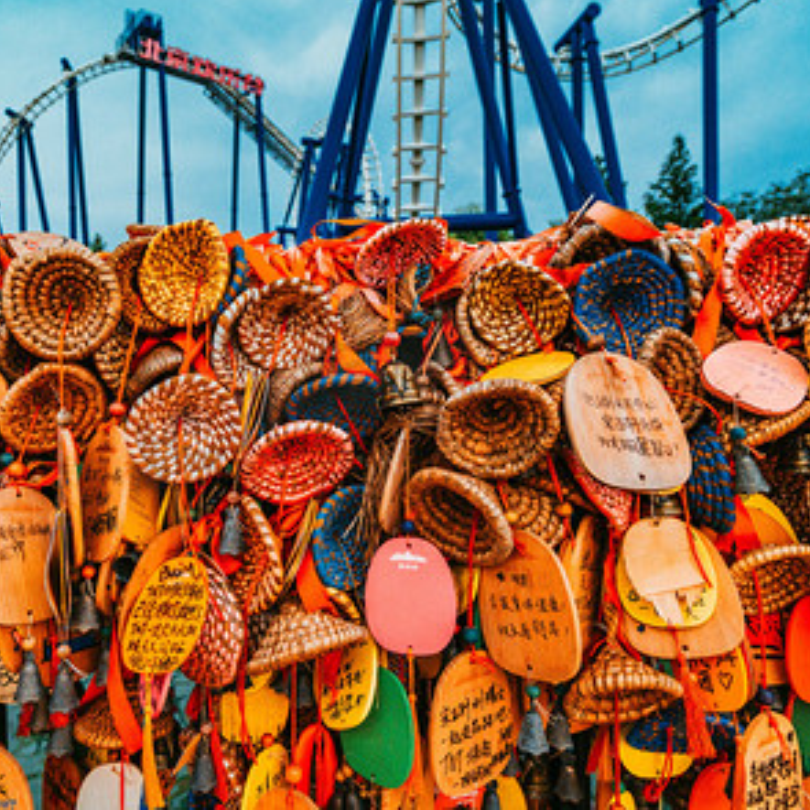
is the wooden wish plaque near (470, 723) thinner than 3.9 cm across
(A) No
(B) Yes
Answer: A
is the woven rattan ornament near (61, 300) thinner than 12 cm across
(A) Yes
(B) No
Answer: A
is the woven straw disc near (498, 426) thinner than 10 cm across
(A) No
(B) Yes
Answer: B
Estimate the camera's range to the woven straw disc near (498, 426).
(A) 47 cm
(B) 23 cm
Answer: A
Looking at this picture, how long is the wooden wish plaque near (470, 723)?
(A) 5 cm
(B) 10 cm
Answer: B
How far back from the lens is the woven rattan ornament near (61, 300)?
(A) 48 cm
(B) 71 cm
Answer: A
